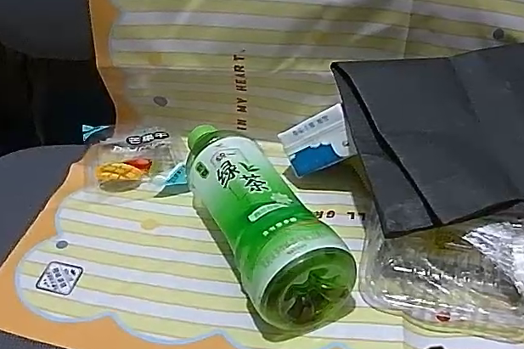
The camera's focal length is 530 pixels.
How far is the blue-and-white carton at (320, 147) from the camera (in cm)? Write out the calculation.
Actual size ≈ 4.4 cm
Edges: (306, 118), (330, 167)
Apparent size = sqrt((330 - 306)^2 + (167 - 118)^2) = 55 px
Distance = focal length * actual size / apparent size = 530 * 4.4 / 55 = 42.4 cm
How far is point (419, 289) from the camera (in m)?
0.335
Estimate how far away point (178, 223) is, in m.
0.420
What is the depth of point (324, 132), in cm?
40.3
